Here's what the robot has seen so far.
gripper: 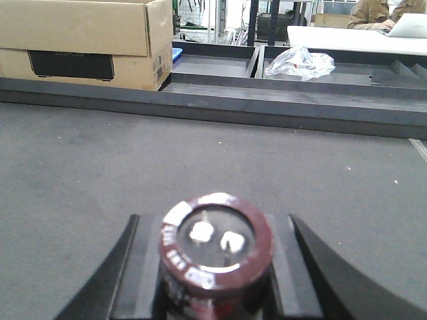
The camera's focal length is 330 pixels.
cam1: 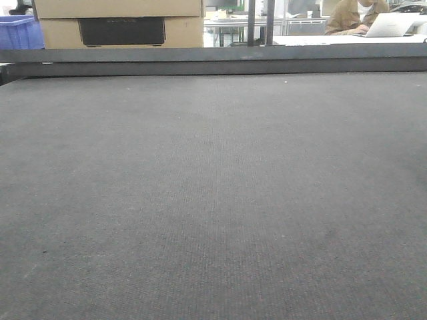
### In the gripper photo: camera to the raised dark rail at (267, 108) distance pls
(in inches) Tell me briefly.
Roughly 34.9 in from the viewpoint.

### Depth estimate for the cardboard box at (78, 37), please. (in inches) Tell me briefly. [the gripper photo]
Roughly 35.2 in from the viewpoint.

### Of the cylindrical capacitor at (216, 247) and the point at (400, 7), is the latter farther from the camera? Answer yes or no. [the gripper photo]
Yes

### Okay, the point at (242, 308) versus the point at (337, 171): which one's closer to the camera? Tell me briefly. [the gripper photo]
The point at (242, 308) is nearer.

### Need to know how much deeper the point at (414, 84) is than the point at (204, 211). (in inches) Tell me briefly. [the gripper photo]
About 52.5 in.

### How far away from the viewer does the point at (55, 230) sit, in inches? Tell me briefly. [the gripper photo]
About 22.7 in from the camera.

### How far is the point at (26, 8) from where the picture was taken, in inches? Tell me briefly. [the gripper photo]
I'd say 34.2 in.

